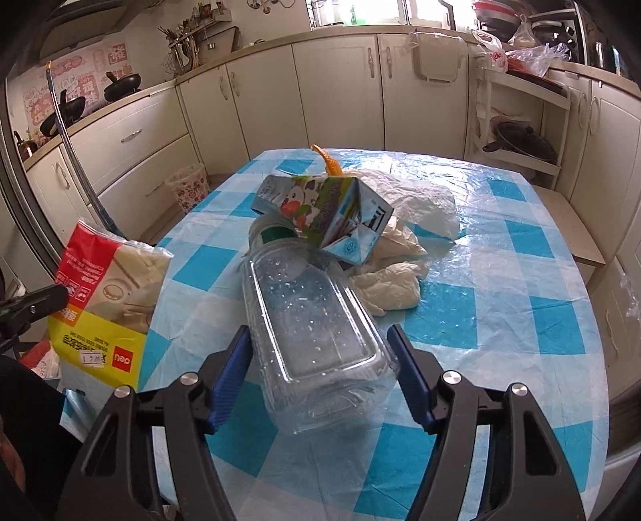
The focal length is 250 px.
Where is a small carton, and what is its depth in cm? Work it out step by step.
Position in the image: (341, 216)
Opposite edges: (305, 236), (339, 176)
Size in the image = √((339 - 305)² + (236 - 176)²) = 69 px
Physical size ≈ 3.8 cm
Distance from the camera = focal length × physical size / size in the image = 250 × 3.8 / 69 = 13.8 cm
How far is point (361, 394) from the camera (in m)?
0.10
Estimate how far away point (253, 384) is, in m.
0.14
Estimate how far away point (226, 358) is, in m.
0.09
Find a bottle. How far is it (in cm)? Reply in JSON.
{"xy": [328, 366], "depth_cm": 9.0}
